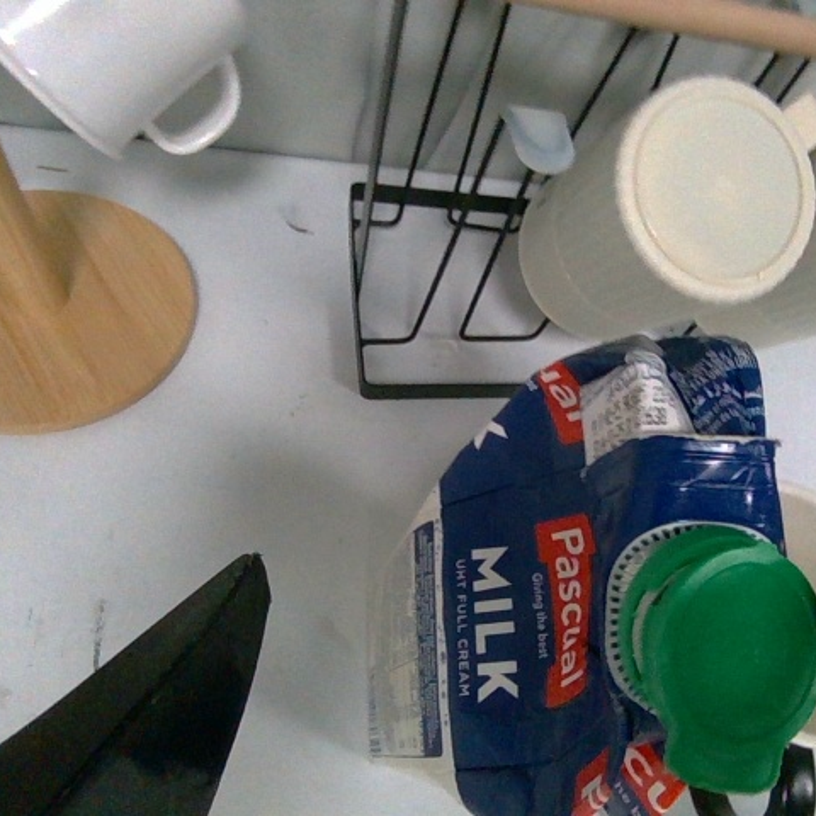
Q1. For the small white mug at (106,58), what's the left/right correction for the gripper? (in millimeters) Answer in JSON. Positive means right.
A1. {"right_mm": -117}

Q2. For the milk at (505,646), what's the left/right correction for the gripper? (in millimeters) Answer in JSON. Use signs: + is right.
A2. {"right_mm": -2}

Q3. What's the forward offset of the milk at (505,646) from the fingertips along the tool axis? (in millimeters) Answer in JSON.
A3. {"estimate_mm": 18}

